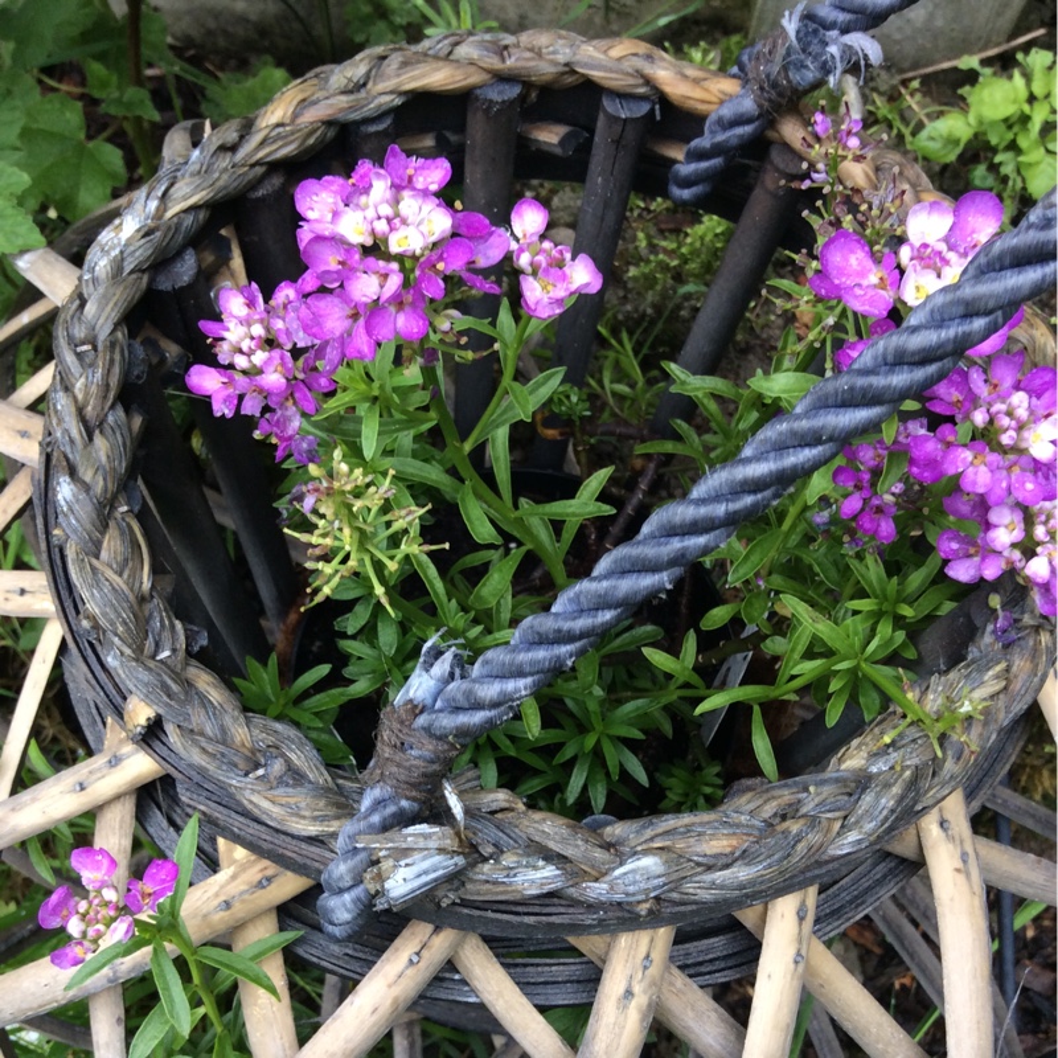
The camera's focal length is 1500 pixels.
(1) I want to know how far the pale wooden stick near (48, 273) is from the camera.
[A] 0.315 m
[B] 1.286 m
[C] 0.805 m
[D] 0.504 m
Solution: D
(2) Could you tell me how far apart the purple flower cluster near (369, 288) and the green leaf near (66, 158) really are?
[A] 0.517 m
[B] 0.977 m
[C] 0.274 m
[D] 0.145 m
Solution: C
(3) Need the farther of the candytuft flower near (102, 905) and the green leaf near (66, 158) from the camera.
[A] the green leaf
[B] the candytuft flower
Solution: A
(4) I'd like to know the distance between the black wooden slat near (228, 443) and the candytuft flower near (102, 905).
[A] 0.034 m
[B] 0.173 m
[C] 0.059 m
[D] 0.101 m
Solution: B
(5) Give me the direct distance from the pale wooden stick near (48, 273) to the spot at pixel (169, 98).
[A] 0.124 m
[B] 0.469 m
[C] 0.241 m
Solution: C
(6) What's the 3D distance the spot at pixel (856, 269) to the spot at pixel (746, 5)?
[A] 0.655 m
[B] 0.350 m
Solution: B
